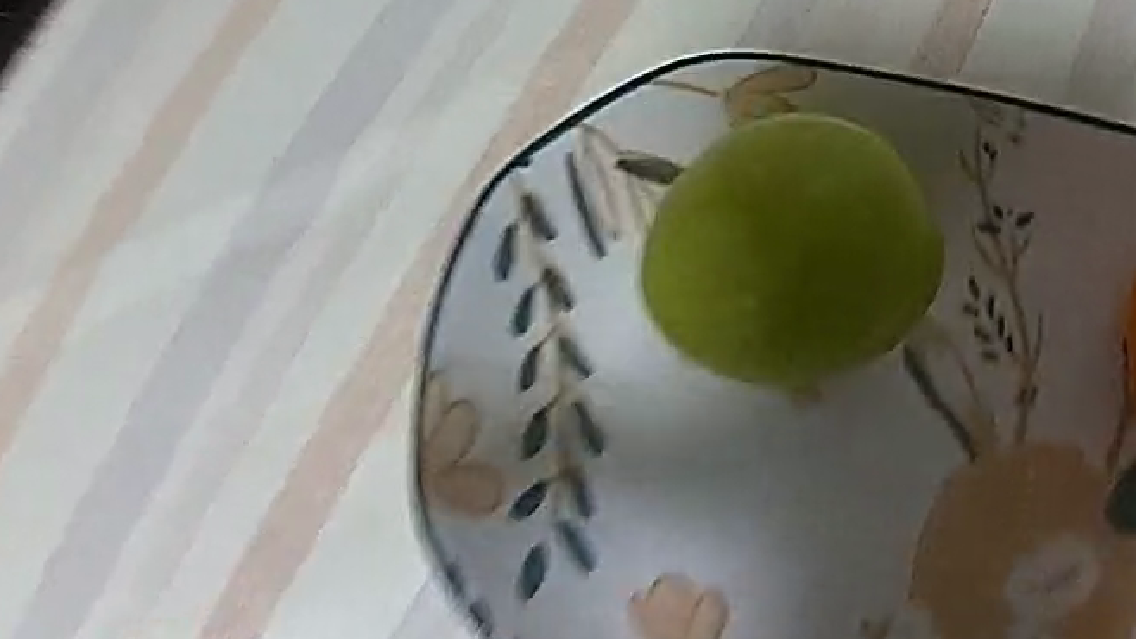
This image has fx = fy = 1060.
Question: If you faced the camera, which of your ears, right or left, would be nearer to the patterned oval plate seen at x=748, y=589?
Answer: left

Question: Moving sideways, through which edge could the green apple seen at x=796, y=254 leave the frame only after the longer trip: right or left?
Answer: left

